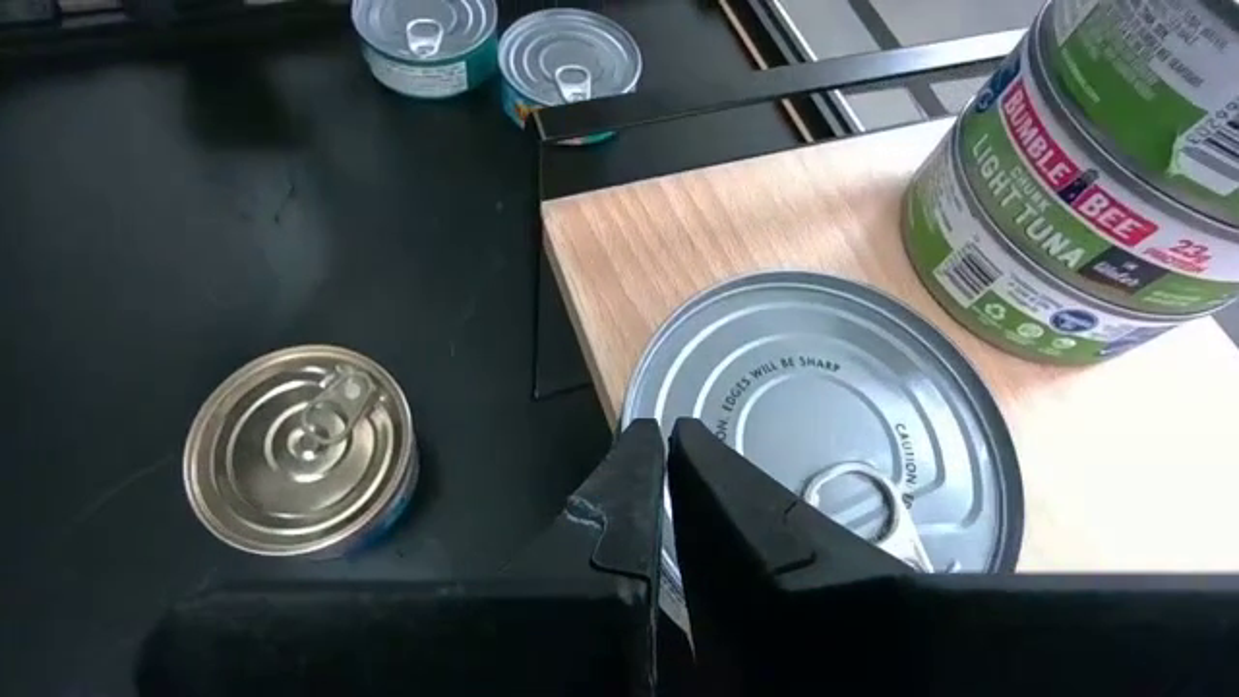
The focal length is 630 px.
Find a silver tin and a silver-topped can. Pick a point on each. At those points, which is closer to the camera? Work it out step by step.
Silver tin: at (823, 380), depth ~ 15.2 cm
Silver-topped can: at (428, 37), depth ~ 37.5 cm
Compare the depths: 15.2 < 37.5
Closer to the camera: silver tin
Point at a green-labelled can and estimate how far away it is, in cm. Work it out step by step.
Position in the image: (1119, 241)
Opposite edges: (975, 99), (1207, 310)
Span in the image = sqrt((1207 - 975)**2 + (310 - 99)**2) = 314 px
True span ~ 7.6 cm
Distance from the camera = focal length * true span / span in the image = 630 * 7.6 / 314 = 15.2 cm
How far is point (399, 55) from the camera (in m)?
0.37
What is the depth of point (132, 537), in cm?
26.6
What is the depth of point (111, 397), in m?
0.29
